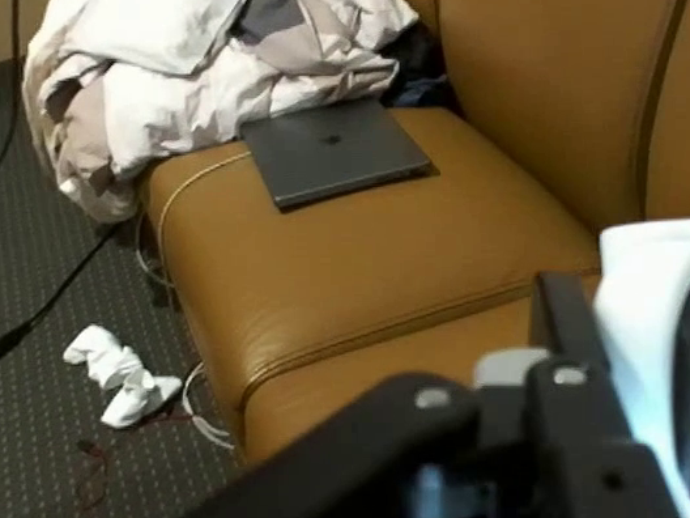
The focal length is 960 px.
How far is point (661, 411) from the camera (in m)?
0.152
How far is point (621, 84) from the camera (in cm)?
113.3
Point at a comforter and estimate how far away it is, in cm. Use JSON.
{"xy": [209, 42], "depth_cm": 154.6}
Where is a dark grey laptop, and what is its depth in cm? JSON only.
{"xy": [335, 152], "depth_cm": 141.0}
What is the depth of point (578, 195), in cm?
128.6
